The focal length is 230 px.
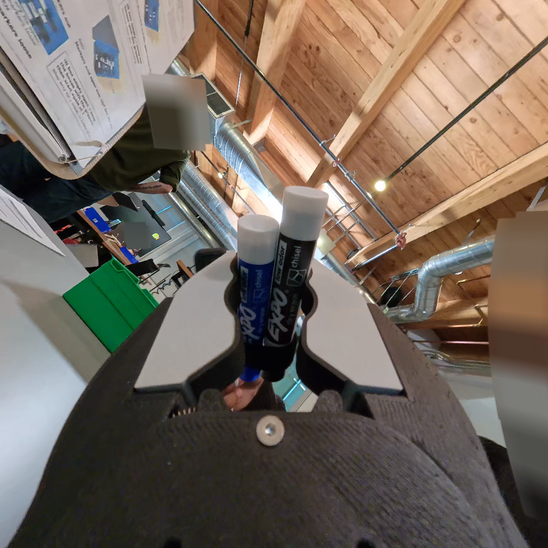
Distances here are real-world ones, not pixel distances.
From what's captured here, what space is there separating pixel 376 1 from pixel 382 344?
296.7 centimetres

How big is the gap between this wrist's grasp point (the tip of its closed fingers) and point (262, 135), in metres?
4.144

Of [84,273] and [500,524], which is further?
[84,273]

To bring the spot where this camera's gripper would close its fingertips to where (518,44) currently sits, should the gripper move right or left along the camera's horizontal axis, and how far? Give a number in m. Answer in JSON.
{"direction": "right", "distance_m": 1.610}

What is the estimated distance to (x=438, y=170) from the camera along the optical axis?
2.273 m

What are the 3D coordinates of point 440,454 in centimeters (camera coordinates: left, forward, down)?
(-3.6, 5.0, 3.9)

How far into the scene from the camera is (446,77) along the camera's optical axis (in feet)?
6.014

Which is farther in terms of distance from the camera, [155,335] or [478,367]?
[478,367]

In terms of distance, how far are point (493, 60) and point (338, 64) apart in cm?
130.1

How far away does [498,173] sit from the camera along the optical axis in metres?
1.868

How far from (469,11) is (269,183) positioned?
2145 mm

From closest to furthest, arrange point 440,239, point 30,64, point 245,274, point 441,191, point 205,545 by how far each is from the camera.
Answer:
1. point 205,545
2. point 245,274
3. point 30,64
4. point 441,191
5. point 440,239

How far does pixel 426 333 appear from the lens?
349.0 cm

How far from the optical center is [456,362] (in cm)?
293.7

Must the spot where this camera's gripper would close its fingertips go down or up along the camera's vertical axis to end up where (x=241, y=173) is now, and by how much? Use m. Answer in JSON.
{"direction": "up", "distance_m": 1.421}

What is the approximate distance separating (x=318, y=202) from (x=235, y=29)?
13.965ft

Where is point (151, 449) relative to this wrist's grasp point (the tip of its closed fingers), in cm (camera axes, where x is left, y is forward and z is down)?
(2.3, -9.8, 4.5)

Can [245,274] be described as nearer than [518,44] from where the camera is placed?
Yes

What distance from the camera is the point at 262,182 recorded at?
306.7cm

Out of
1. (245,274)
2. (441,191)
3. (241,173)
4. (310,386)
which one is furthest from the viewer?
(241,173)

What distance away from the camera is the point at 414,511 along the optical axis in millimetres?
40

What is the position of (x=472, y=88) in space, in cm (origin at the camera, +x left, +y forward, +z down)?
(-153.2, 177.4, -143.0)

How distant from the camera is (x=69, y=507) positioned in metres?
0.040

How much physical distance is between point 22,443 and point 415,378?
0.819 feet

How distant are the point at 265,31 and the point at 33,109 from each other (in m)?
3.008

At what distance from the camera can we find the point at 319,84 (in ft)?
8.546

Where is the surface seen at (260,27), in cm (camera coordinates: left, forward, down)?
(16.4, 271.9, -291.1)
